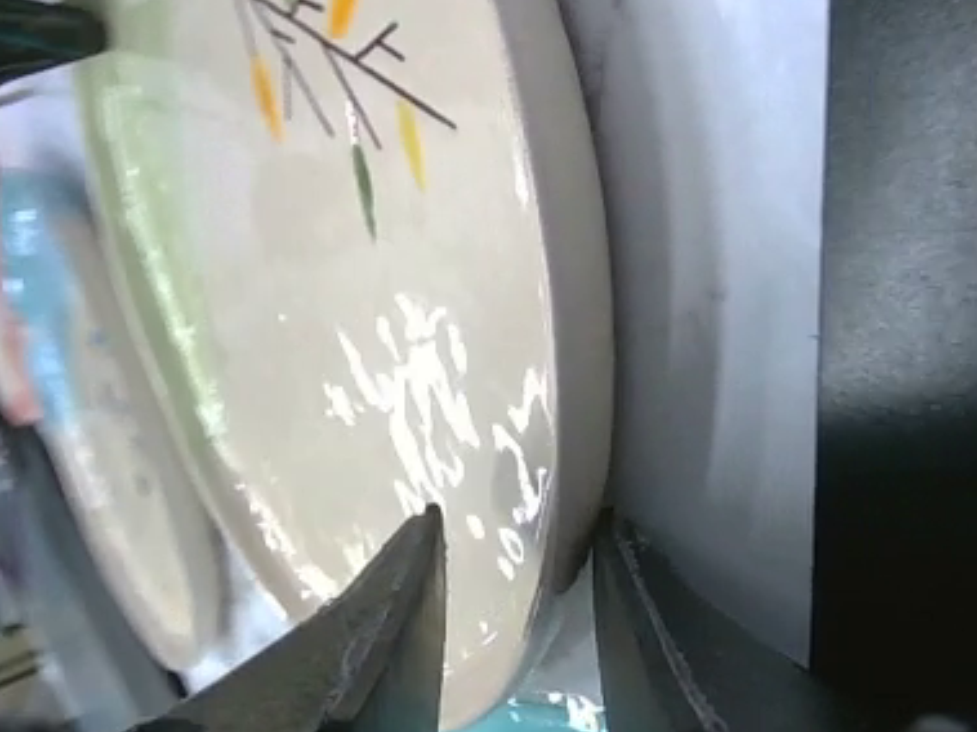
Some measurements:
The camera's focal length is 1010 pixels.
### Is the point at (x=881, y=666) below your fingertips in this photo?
Yes.

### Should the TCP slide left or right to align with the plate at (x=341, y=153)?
Left.

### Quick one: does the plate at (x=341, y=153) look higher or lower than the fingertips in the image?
Higher.

